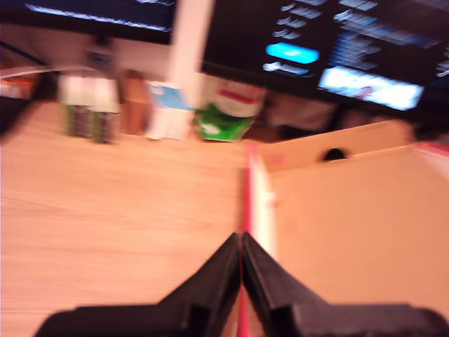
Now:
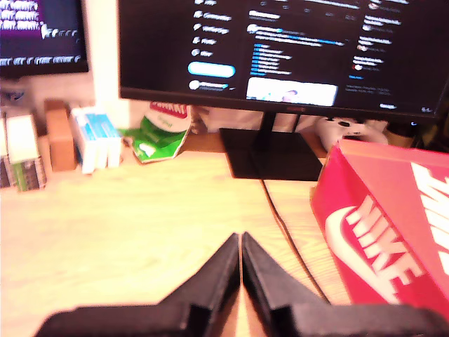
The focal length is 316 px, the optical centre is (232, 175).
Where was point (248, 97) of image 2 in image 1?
[321, 88]
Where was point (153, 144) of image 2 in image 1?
[218, 126]
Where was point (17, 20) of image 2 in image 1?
out of view
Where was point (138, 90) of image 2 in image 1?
[217, 65]
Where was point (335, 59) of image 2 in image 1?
[423, 60]
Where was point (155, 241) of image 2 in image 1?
[209, 208]
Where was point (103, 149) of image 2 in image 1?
[172, 119]
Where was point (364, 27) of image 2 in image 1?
out of view
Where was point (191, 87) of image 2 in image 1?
[267, 69]
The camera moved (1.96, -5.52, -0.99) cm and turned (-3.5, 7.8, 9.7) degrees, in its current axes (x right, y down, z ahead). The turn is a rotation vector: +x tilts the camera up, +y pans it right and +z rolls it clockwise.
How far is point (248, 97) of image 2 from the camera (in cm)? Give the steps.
Same point in image 1: (321, 88)
Lens distortion: small
With the camera's turn undone = (321, 88) rotated by (3.5, -7.8, -9.7) degrees = (260, 59)
Parallax in y = 59 - 97 = -38 px
Pixels from centre = 59 - 175 = -116 px
Depth = (focal length · move down - pixels from centre · move ahead) / parallax = (316 · (-5.52) - (-116) · (-0.99)) / (-38) = (-1744.32 - 114.84) / (-38) = -1859.16 / (-38) = 48.9 cm
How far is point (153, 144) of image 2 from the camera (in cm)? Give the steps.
Same point in image 1: (218, 126)
Lens distortion: small
With the camera's turn undone = (218, 126) rotated by (3.5, -7.8, -9.7) degrees = (164, 112)
Parallax in y = 112 - 144 = -32 px
Pixels from centre = 112 - 175 = -63 px
Depth = (focal length · move down - pixels from centre · move ahead) / parallax = (316 · (-5.52) - (-63) · (-0.99)) / (-32) = (-1744.32 - 62.37) / (-32) = -1806.69 / (-32) = 56.5 cm
